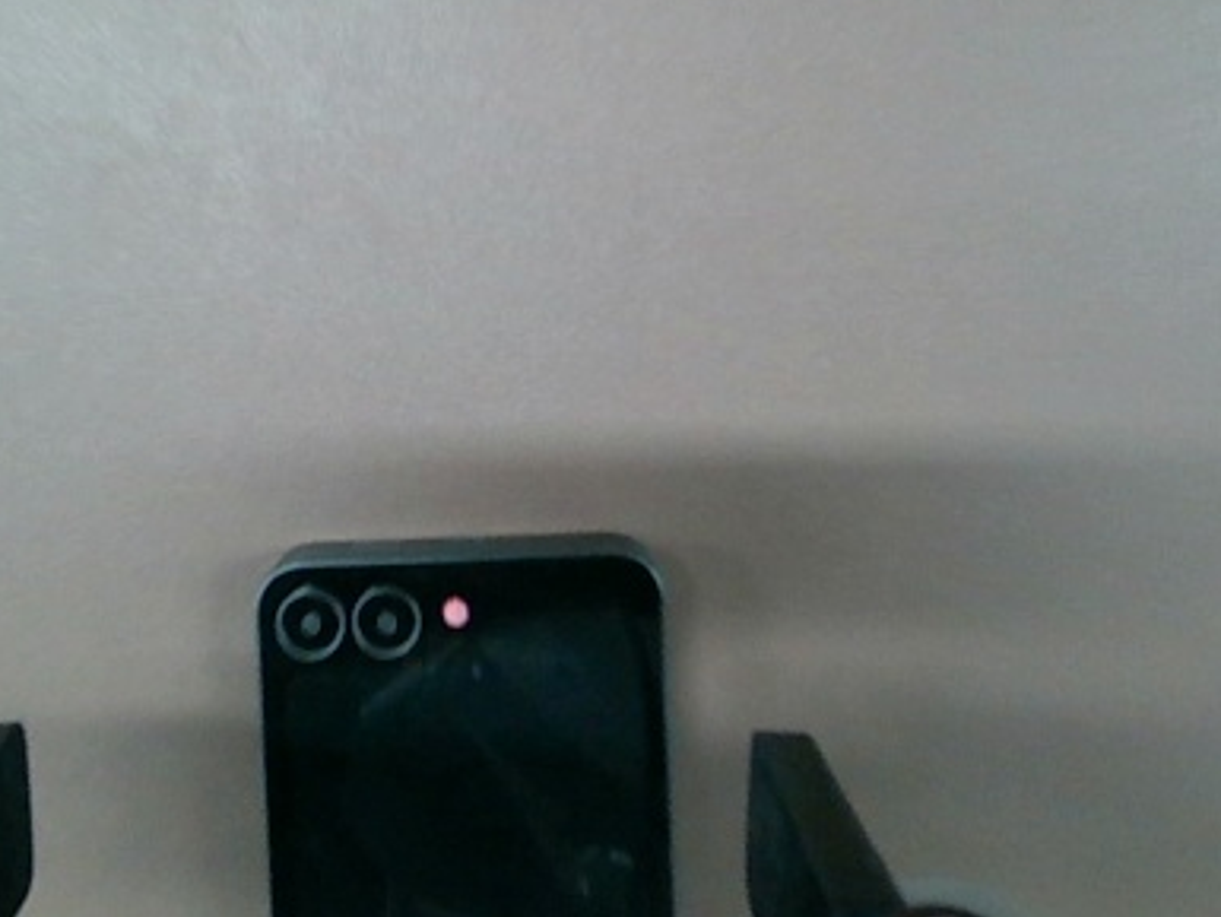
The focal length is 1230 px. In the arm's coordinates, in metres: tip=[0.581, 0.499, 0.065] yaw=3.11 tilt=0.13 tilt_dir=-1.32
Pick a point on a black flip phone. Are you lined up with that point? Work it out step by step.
Black flip phone: pixel (464, 775)
Going straight down, the gripper lands at: (426, 661)
Gap right in the picture ≈ 0.007 m
Gap up in the picture ≈ -0.021 m
Picture right, in the arm's axes = (cos(yaw), sin(yaw)) = (cos(3.11), sin(3.11)) = (-1.000, 0.032)
Picture up, in the arm's axes = (-sin(yaw), cos(yaw)) = (-0.032, -1.000)
Move = gap right · picture right + gap up · picture up = 0.007 · (-1.000, 0.032) + (-0.021) · (-0.032, -1.000) = (-0.006, 0.021) m
New position = tip + move = (0.581, 0.499) + (-0.006, 0.021) = (0.575, 0.520) m
Distance to move = √((-0.006)² + 0.021²) = 0.022 m
Lined up (within 0.02 m)? 0.022 ≥ 0.02, so no
